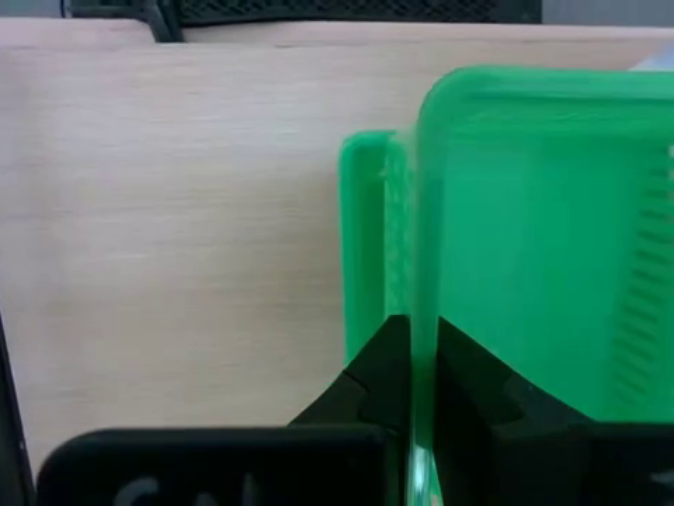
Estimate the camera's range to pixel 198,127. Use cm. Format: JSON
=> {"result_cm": 19.0}
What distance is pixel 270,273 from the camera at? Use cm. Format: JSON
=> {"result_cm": 20.3}
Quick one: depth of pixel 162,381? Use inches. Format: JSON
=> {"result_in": 8.1}
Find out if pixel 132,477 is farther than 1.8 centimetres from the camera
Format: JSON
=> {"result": true}
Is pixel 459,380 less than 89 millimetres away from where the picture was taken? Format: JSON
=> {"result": true}
